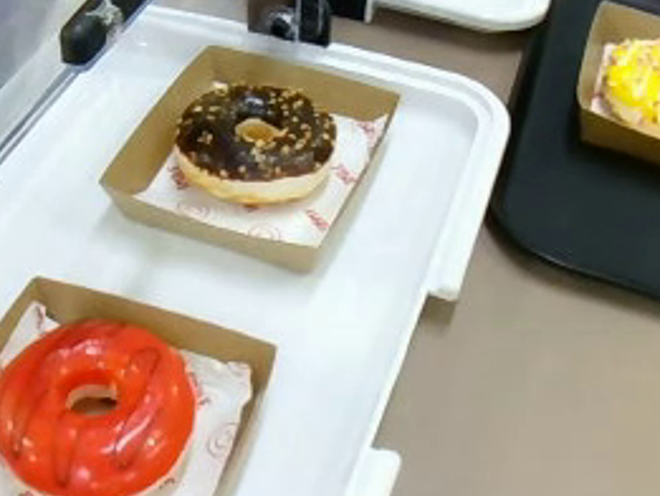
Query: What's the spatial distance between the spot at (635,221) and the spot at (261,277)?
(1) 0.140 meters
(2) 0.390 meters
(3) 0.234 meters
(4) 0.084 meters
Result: (3)
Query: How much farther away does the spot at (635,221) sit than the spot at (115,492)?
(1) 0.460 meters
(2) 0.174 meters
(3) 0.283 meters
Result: (2)
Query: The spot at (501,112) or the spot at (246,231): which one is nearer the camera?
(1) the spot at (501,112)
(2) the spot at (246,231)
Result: (2)
